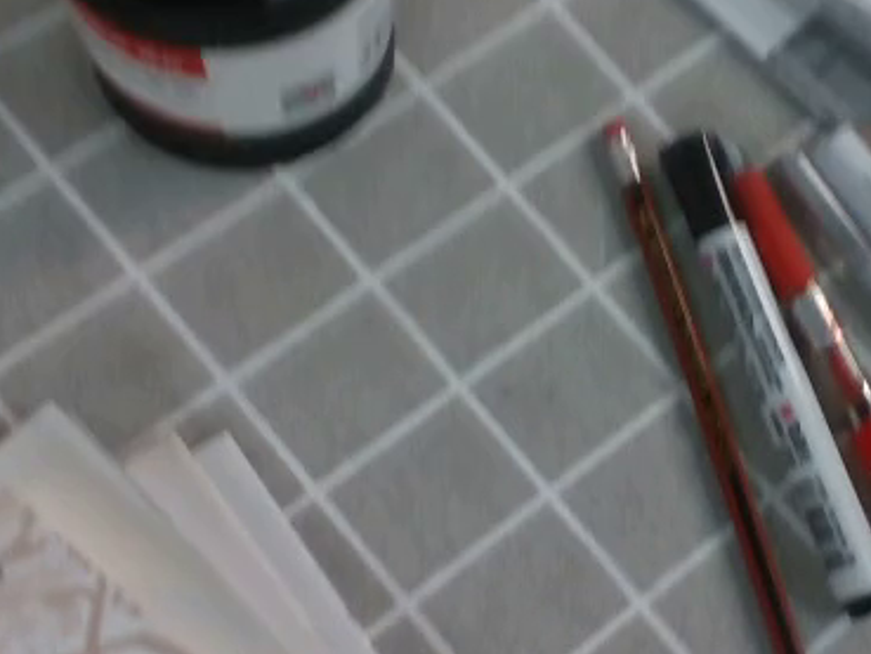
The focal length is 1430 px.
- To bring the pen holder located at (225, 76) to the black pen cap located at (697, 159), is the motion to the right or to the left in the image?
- Right.
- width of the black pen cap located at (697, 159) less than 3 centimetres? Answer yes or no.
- Yes.
